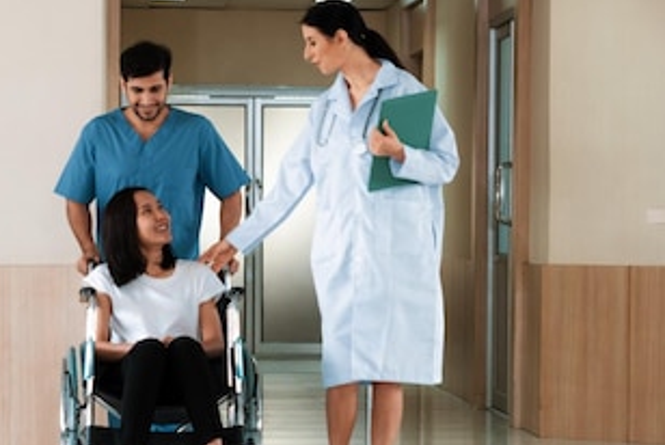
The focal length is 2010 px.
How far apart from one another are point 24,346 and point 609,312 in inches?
118

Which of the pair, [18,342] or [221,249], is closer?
[221,249]

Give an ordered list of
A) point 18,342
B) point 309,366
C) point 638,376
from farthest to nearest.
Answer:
point 309,366 > point 638,376 > point 18,342

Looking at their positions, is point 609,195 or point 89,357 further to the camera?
point 609,195

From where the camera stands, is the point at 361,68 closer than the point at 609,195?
Yes

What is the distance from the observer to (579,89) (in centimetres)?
930

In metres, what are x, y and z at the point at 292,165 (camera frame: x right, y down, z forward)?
(-0.12, -0.17, 6.14)

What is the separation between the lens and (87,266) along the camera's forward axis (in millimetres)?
6172

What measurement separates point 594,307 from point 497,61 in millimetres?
2342

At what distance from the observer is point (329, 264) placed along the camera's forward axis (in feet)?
19.7

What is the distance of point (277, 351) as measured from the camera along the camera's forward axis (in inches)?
648

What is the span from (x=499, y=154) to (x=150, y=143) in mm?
4900

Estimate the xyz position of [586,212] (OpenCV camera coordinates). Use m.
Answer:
(1.18, -0.05, 9.33)

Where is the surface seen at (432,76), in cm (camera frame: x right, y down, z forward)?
(66, -96, 1330)

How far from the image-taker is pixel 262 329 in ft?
54.2

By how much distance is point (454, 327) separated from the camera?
12303 millimetres

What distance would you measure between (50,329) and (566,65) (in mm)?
3030

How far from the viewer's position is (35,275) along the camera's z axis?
747 centimetres

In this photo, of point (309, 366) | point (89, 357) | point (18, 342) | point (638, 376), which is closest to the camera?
point (89, 357)

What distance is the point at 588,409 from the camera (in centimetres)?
926

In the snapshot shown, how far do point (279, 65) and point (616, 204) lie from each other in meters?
7.33

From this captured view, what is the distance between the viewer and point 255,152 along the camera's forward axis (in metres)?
16.5

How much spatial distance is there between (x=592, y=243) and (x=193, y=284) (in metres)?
3.63
